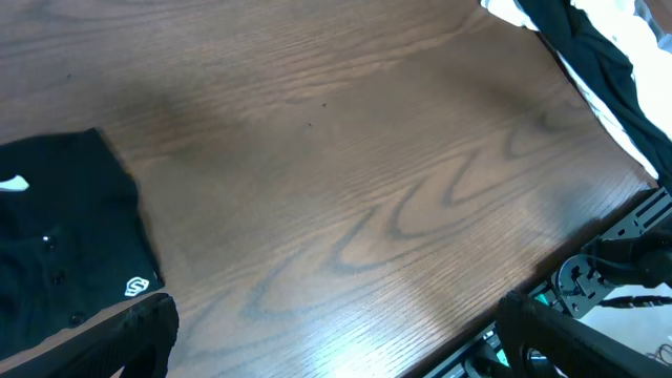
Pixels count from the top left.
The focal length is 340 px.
Depth-wise, along the approach, the black fabric at (x=76, y=251) lies in front of the fingers by 21cm.
The gap between the jaw tips and the logo at (x=139, y=284) is about 34cm.
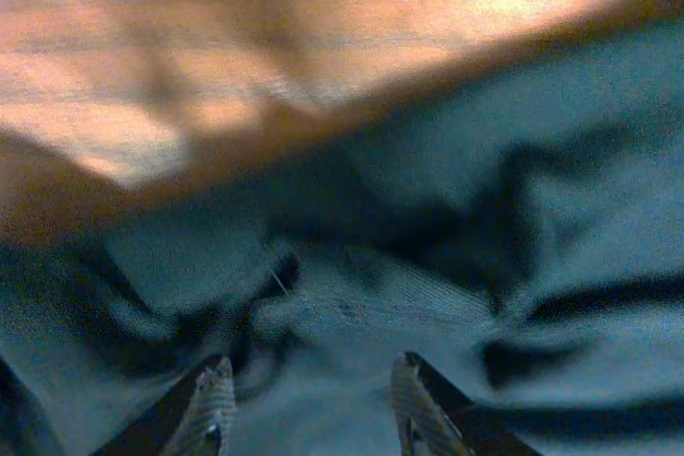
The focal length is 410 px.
Depth-wise, along the approach, the fabric at (x=483, y=236) lies in front of the fingers by 4cm.
